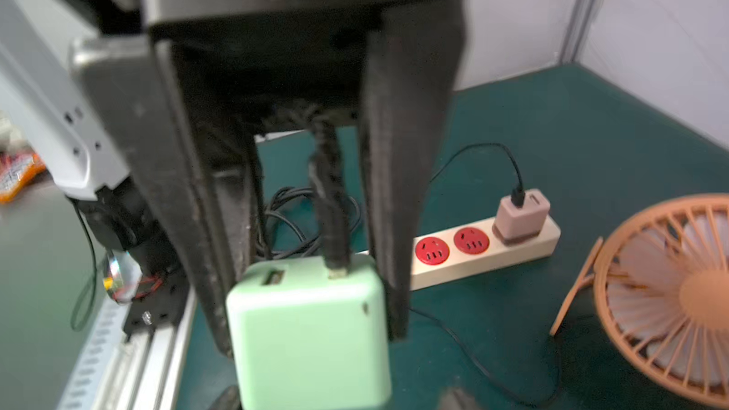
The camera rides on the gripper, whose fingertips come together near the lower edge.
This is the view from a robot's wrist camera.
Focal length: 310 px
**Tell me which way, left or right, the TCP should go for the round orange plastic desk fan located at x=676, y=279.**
Right.

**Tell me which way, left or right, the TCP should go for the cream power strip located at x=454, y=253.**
Right.

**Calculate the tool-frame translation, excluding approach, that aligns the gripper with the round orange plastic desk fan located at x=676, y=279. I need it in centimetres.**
24.9 cm right; 4.4 cm down.

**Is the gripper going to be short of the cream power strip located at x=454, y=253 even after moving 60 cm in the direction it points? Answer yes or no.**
No.

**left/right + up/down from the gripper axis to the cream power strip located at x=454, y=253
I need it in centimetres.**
13.0 cm right; 8.8 cm down.

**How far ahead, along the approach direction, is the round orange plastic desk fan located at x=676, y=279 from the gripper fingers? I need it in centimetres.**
About 12.7 cm.

